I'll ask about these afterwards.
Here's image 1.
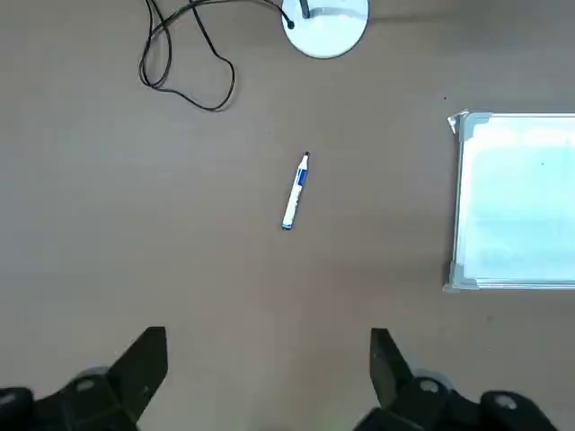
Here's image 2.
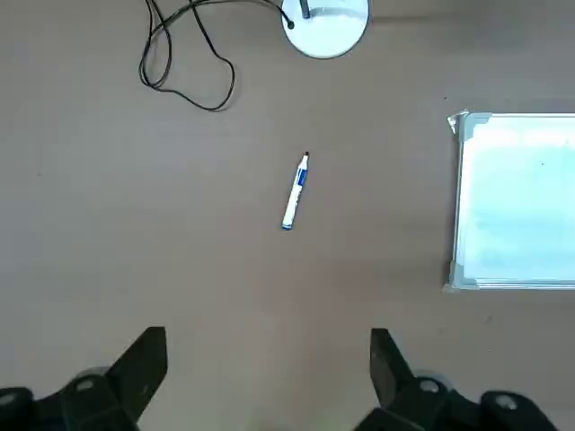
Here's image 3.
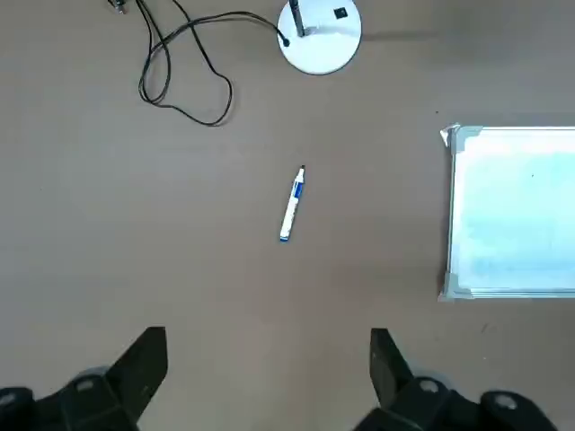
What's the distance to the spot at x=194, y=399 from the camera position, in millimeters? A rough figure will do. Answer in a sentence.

Measured from the camera, the spot at x=194, y=399 is 655 millimeters away.

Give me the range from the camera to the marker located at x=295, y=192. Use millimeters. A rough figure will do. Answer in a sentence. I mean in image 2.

The depth of the marker located at x=295, y=192 is 594 millimeters.

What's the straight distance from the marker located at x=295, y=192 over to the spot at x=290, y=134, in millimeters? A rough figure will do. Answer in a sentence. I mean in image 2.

The 3D distance between the marker located at x=295, y=192 and the spot at x=290, y=134 comes to 99 millimeters.

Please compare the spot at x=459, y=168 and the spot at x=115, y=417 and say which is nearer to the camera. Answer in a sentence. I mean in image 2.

Looking at the spot at x=459, y=168 and the spot at x=115, y=417, the camera sits closer to the spot at x=115, y=417.

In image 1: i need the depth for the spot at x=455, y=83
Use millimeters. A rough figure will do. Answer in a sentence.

The depth at the spot at x=455, y=83 is 569 millimeters.

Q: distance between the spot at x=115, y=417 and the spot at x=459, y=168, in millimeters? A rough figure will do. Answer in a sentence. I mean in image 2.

The distance from the spot at x=115, y=417 to the spot at x=459, y=168 is 612 millimeters.

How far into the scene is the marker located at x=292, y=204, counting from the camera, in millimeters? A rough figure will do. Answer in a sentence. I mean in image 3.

By my estimate, the marker located at x=292, y=204 is 605 millimeters from the camera.

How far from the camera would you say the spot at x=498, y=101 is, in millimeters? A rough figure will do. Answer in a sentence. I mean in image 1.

The distance from the camera to the spot at x=498, y=101 comes out to 569 millimeters.

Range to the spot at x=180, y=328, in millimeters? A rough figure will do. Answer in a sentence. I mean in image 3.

Measured from the camera, the spot at x=180, y=328 is 643 millimeters away.

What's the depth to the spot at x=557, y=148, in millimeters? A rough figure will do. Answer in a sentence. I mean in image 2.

The spot at x=557, y=148 appears at a camera distance of 567 millimeters.

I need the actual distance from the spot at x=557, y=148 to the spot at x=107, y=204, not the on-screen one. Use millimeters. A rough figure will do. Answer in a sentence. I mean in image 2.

Measured point to point, the spot at x=557, y=148 and the spot at x=107, y=204 are 772 millimeters apart.

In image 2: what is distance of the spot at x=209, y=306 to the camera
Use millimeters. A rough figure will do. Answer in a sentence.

The camera is separated from the spot at x=209, y=306 by 632 millimeters.

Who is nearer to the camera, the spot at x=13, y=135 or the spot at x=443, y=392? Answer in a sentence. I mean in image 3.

Between the spot at x=13, y=135 and the spot at x=443, y=392, the lens is nearest to the spot at x=443, y=392.

